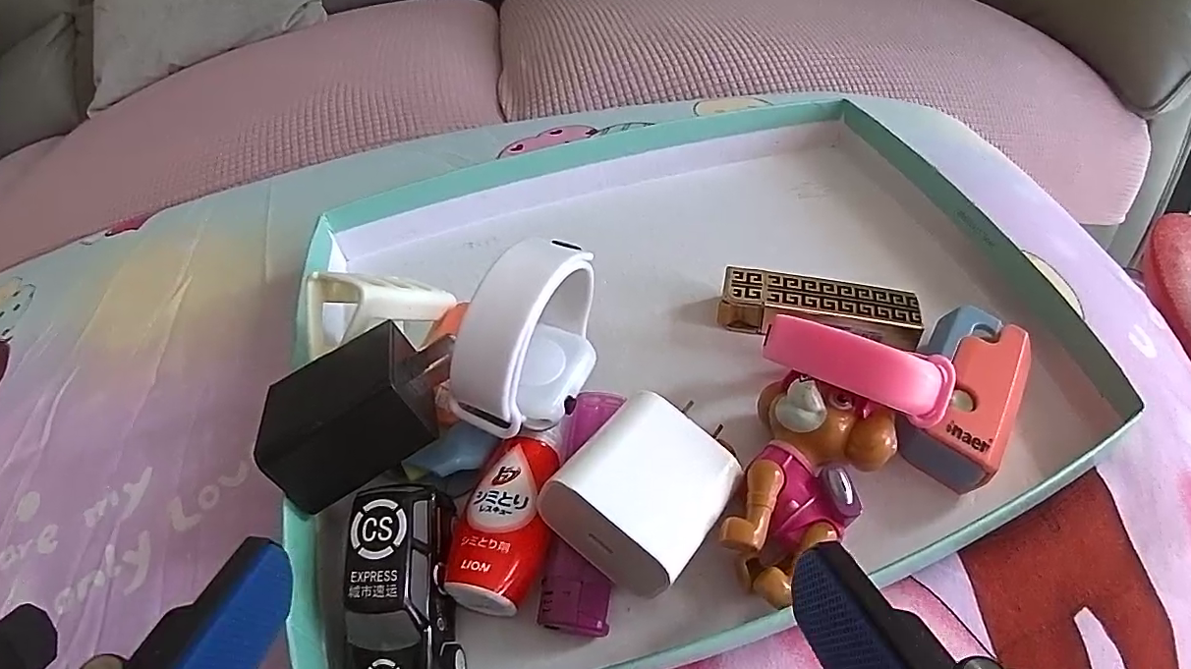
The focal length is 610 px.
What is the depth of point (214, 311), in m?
0.289
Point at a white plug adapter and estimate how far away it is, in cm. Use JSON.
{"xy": [640, 489], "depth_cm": 15.3}
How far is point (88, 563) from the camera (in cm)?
19.7
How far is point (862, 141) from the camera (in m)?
0.277
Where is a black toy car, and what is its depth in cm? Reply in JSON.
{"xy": [394, 602], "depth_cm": 15.0}
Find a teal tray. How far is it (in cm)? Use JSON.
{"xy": [1008, 509], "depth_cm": 13.8}
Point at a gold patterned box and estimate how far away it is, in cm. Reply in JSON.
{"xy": [822, 303], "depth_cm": 20.6}
